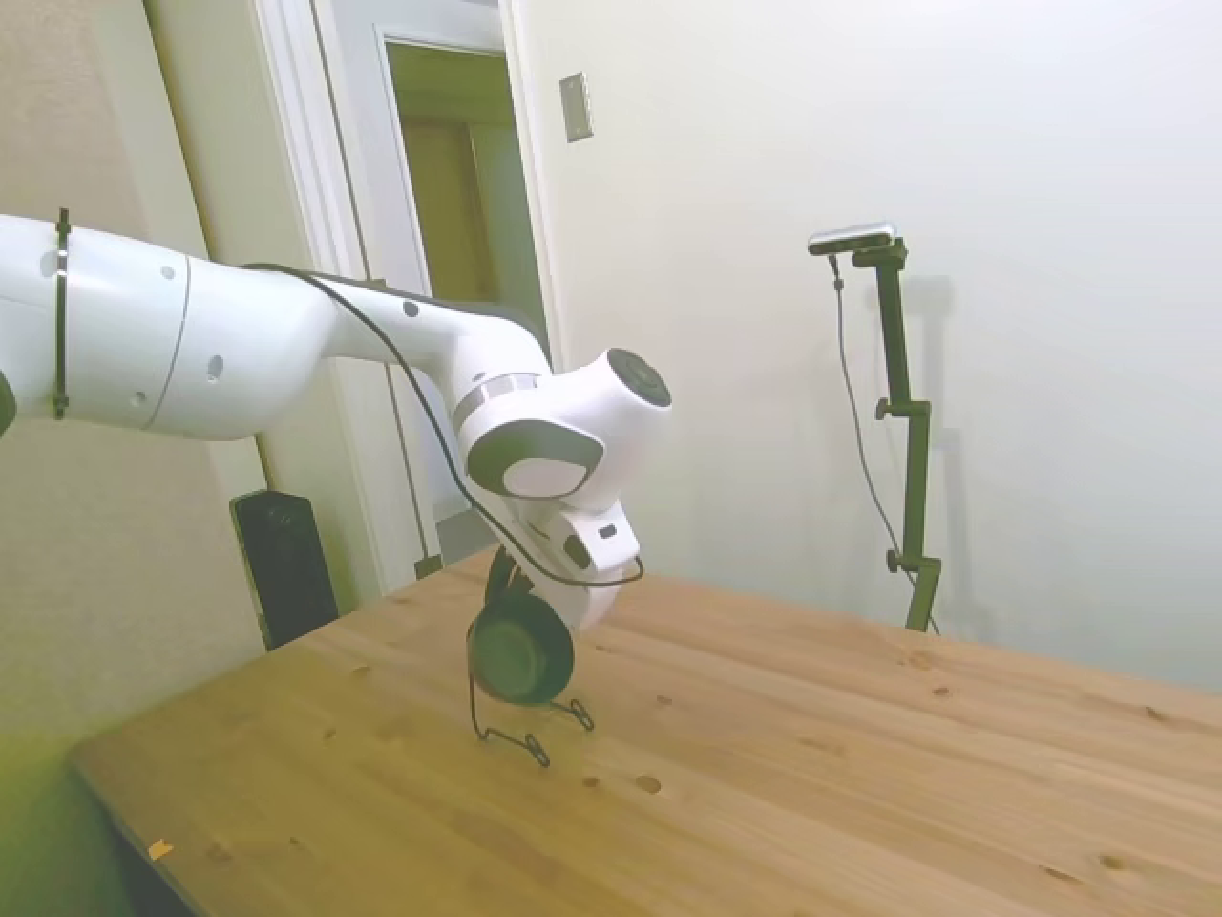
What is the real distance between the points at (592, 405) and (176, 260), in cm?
29.5
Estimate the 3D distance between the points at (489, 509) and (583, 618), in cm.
15.2
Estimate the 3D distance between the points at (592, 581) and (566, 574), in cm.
4.2
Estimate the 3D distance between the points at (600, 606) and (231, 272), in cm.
42.1
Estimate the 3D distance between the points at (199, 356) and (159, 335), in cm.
2.2
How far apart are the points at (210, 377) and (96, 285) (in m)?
0.069
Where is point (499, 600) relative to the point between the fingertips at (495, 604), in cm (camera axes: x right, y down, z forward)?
0.8, -0.9, -2.4
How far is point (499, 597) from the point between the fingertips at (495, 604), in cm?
3.0
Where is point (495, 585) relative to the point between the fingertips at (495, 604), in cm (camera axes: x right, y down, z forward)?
0.4, -2.5, -2.6
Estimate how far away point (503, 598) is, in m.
0.801
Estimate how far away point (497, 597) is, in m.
0.807
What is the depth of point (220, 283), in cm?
43.5
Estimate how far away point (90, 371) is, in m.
0.394
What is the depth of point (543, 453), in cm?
57.5
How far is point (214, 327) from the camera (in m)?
0.422
